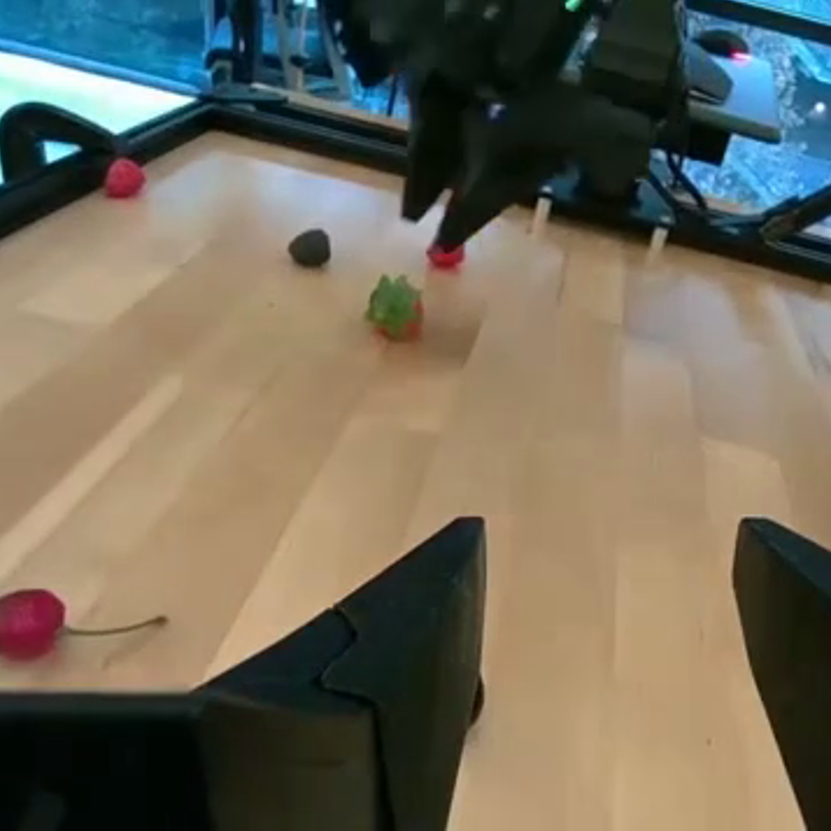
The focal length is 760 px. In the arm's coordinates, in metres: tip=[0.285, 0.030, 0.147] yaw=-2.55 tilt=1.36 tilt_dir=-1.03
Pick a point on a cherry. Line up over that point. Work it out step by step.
Cherry: pixel (26, 620)
Going straight down, the gripper lands: below the picture
Gap right in the picture ≈ -0.139 m
Gap up in the picture ≈ 0.082 m
Picture right, in the arm's axes = (cos(yaw), sin(yaw)) = (cos(-2.55), sin(-2.55)) = (-0.830, -0.558)
Picture up, in the arm's axes = (-sin(yaw), cos(yaw)) = (0.558, -0.830)
Move = gap right × picture right + gap up × picture up = -0.139 × (-0.830, -0.558) + 0.082 × (0.558, -0.830) = (0.161, 0.010) m
Goal = tip + move = (0.285, 0.030) + (0.161, 0.010) = (0.446, 0.040) m
Distance to move = √(0.161² + 0.010²) = 0.161 m
Lined up before the move (within 0.02 m)? 0.161 ≥ 0.02, so no
